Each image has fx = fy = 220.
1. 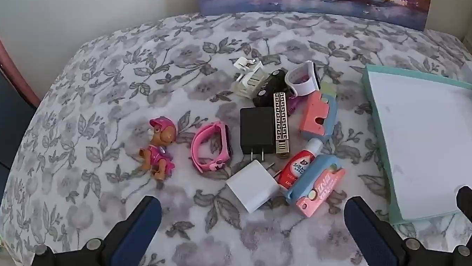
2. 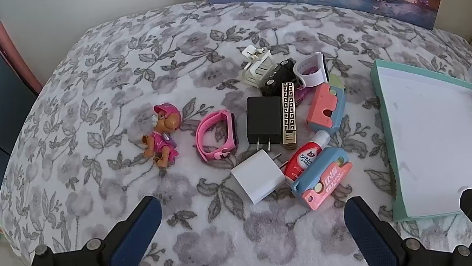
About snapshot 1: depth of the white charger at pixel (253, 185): 219 millimetres
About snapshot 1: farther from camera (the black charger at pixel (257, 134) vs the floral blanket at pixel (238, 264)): the black charger
